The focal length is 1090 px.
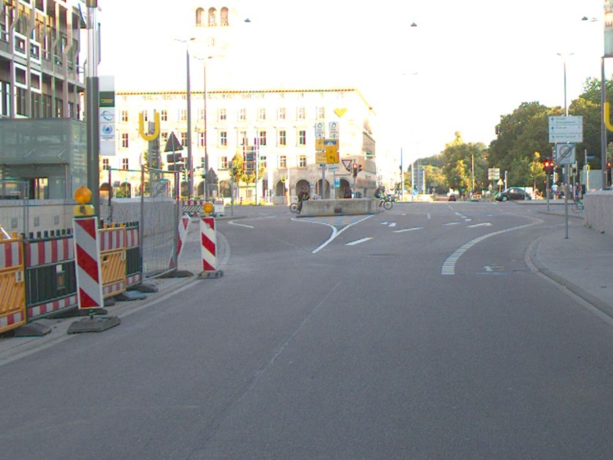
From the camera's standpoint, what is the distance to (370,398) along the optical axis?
26.2 feet

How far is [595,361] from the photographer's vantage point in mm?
9644

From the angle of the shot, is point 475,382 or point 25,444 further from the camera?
point 475,382

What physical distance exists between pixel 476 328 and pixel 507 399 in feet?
13.8

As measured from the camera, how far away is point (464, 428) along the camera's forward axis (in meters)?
6.95

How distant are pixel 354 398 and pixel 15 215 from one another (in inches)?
1211

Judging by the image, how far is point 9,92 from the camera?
196 feet

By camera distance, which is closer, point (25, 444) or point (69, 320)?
point (25, 444)

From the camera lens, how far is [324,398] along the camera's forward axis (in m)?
8.07

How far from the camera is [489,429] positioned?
6914mm

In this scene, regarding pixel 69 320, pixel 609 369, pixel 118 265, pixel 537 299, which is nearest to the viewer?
pixel 609 369

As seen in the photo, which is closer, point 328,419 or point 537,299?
point 328,419

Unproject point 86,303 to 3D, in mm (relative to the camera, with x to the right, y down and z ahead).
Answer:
(-2581, 823, 13357)

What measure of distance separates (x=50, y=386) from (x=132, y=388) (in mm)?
841

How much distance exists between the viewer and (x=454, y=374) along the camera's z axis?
9.03 metres

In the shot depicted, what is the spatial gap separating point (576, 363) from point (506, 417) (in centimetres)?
237

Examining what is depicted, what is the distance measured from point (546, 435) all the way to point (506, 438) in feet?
0.90

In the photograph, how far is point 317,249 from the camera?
28.8 m

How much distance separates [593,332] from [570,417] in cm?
457

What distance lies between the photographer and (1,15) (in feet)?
178

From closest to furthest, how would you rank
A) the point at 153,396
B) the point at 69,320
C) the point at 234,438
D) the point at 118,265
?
the point at 234,438 → the point at 153,396 → the point at 69,320 → the point at 118,265

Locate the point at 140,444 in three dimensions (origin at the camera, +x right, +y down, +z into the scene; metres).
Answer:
(-0.99, 1.23, 6.80)

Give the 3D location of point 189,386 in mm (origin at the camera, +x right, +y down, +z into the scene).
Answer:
(-889, 1155, 8666)
